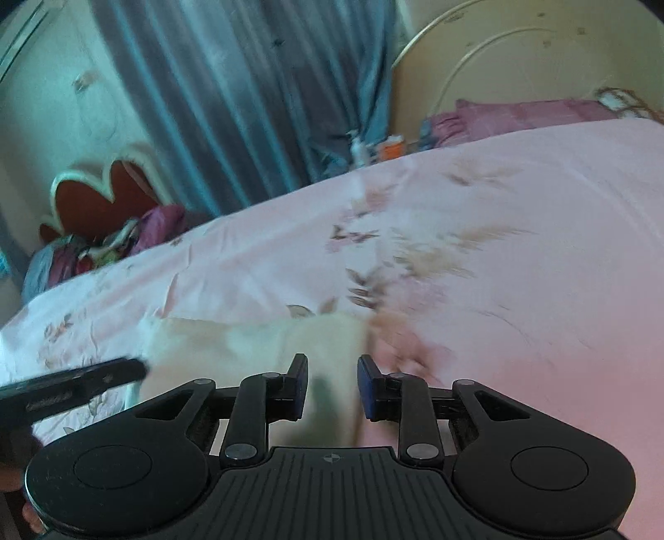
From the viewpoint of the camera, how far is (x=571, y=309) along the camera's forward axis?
0.565 ft

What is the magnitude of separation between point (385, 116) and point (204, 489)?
1.423m

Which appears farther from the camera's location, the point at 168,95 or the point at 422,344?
the point at 168,95

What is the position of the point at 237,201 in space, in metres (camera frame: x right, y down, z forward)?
(-0.497, -0.451, 1.533)

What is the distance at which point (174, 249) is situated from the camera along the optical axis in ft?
1.430

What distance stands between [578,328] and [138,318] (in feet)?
1.513

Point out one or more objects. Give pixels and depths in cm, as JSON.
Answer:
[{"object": "red heart-shaped headboard", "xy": [99, 195], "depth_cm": 147.5}]

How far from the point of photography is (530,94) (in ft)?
3.537

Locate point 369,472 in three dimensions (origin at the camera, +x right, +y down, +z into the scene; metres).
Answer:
(0.007, 0.036, 0.052)

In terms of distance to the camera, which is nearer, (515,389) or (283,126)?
(515,389)

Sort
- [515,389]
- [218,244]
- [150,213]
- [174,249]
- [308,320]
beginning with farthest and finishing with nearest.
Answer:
1. [150,213]
2. [174,249]
3. [218,244]
4. [308,320]
5. [515,389]

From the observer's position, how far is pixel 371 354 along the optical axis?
214 millimetres

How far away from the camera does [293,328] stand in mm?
229

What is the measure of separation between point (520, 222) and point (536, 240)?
0.029 m

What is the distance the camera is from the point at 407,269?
0.258m

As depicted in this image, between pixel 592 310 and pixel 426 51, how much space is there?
4.507 feet

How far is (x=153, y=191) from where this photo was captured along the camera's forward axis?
1.503 metres

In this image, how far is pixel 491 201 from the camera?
0.282 m
